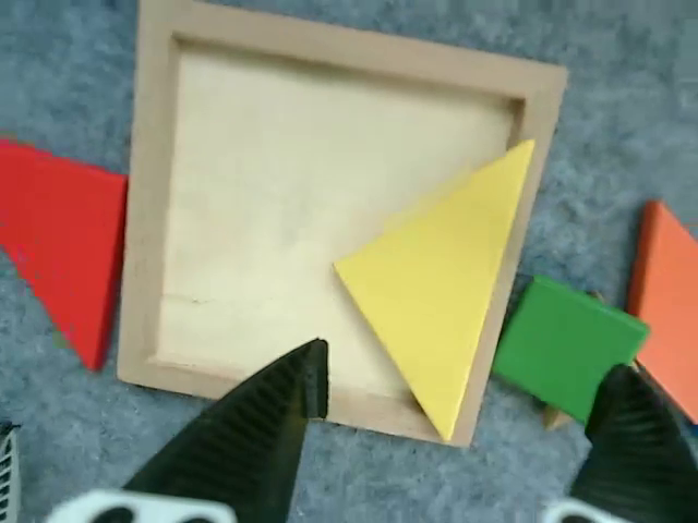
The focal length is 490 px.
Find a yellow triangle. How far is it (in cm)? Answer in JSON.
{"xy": [436, 294], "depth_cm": 15.3}
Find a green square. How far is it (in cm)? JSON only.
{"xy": [561, 343], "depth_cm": 15.1}
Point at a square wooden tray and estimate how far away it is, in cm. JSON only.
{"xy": [152, 217], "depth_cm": 15.6}
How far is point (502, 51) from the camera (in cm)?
14.5
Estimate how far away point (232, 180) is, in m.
0.156
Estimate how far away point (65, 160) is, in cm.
15.4
